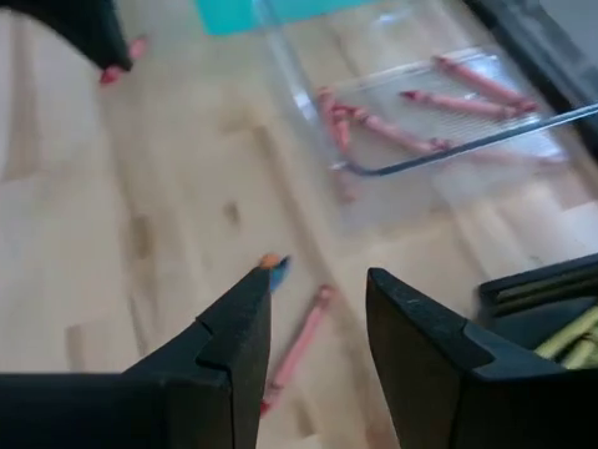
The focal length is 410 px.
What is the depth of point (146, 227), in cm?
29.1
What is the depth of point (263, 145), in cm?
32.1
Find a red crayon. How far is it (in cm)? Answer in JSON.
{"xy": [493, 89], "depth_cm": 33.3}
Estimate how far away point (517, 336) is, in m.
0.251
